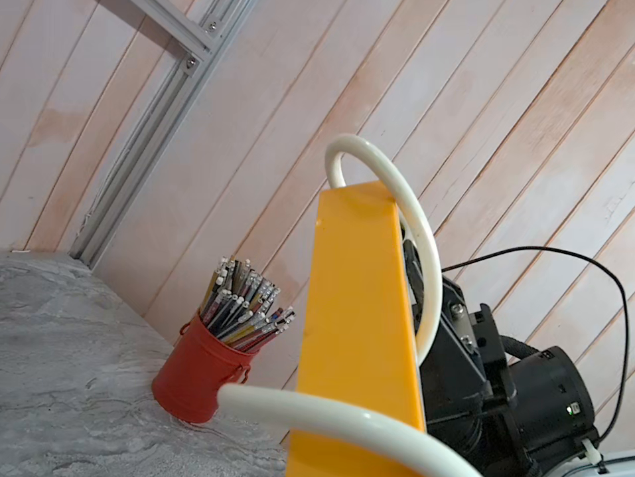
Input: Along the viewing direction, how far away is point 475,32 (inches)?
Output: 26.4
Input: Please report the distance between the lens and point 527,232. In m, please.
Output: 0.641
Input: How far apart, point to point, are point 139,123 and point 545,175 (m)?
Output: 0.625
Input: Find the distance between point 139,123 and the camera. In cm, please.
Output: 75.9
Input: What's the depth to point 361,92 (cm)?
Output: 70.9
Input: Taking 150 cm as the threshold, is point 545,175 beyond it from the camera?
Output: no
